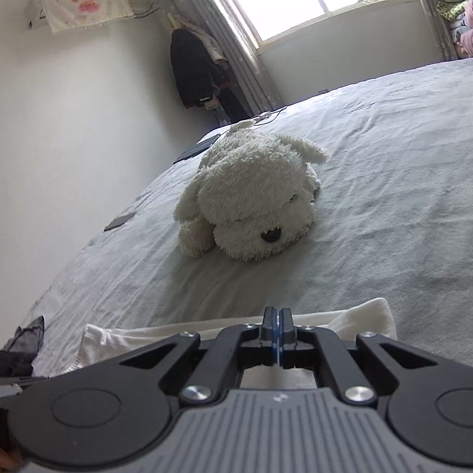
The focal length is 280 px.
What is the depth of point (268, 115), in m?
1.19
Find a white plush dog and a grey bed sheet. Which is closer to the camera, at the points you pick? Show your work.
White plush dog: pixel (248, 200), depth ≈ 26.5 cm
Grey bed sheet: pixel (444, 203), depth ≈ 22.8 cm
Comparison: 22.8 < 26.5
Closer to the camera: grey bed sheet
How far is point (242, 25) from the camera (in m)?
1.81
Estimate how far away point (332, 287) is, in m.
0.22
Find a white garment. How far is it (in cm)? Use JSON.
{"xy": [99, 344], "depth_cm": 27.2}
